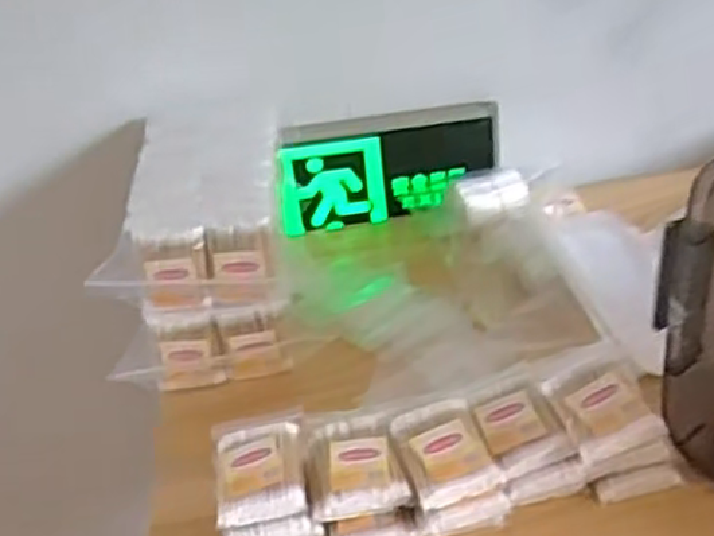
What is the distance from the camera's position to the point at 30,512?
1760 millimetres

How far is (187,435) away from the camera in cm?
82.2

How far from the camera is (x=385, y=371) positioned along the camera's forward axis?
2.717ft

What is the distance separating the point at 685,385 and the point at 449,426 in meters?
0.185

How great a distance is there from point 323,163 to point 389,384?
0.872 ft

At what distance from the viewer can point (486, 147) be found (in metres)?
0.978

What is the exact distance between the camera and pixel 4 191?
1763 mm

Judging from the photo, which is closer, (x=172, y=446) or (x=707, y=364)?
(x=707, y=364)

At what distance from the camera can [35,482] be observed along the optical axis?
178.2cm

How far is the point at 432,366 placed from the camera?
2.708 ft

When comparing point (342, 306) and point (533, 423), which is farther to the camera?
point (342, 306)

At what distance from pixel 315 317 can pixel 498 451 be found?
0.861 feet

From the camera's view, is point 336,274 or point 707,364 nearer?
point 707,364

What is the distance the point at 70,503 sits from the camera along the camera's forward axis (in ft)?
5.919

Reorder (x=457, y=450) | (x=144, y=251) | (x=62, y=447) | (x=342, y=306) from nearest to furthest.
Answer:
1. (x=457, y=450)
2. (x=144, y=251)
3. (x=342, y=306)
4. (x=62, y=447)

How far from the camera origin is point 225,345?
0.818 metres

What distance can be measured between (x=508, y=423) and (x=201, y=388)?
0.278 meters

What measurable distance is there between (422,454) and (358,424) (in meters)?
0.056

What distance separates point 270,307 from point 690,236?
340 millimetres

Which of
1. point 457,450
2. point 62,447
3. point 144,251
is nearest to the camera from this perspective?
point 457,450

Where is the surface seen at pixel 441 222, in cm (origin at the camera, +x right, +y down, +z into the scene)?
(8.3, -4.4, 96.5)

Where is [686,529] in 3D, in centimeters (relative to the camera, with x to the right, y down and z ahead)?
(22.2, 17.6, 65.6)

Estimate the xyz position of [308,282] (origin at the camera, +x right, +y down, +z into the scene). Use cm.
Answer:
(-4.6, 1.3, 92.9)
